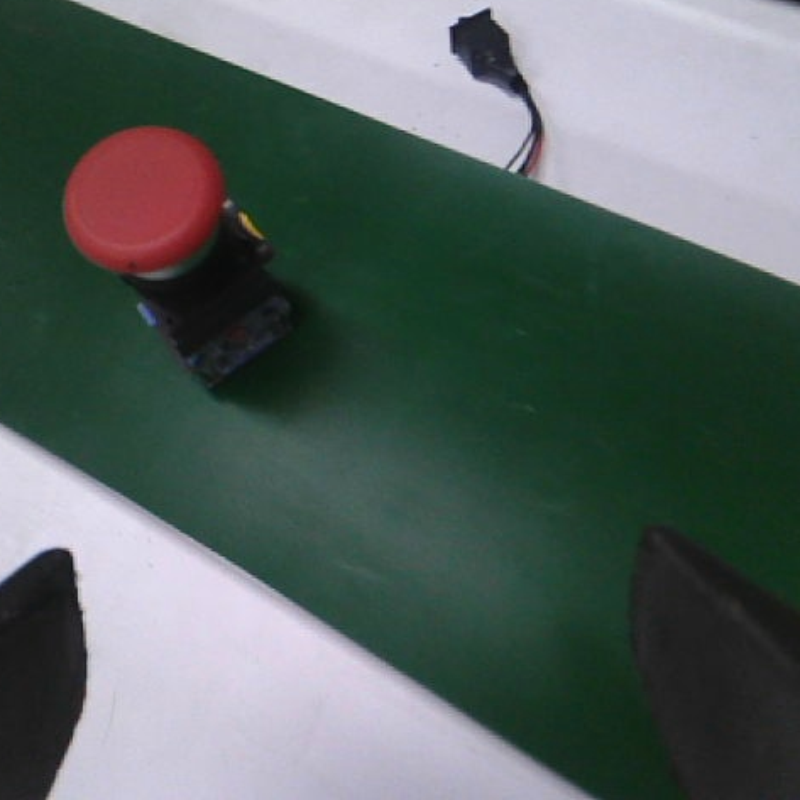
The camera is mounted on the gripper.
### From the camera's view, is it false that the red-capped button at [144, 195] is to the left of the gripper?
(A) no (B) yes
A

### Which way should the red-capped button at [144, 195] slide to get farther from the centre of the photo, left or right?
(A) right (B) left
B

